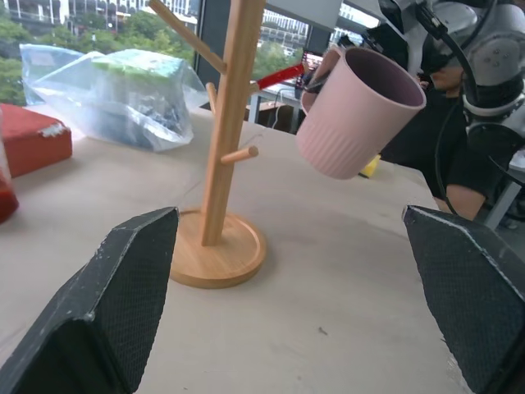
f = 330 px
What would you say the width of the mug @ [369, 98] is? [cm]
about 12cm

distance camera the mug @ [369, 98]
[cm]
about 26cm

